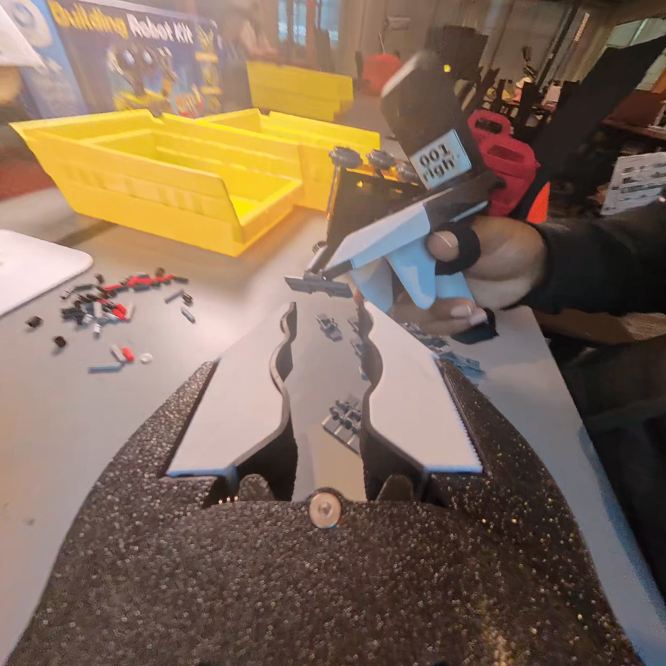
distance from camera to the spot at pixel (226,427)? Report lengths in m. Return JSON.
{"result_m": 0.072}
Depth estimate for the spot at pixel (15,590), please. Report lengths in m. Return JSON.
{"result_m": 0.138}
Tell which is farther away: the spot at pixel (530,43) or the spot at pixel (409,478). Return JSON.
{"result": "spot at pixel (530,43)"}
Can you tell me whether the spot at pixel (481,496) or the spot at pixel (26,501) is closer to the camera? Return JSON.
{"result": "spot at pixel (481,496)"}
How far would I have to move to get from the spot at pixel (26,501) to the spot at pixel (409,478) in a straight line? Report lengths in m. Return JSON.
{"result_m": 0.230}
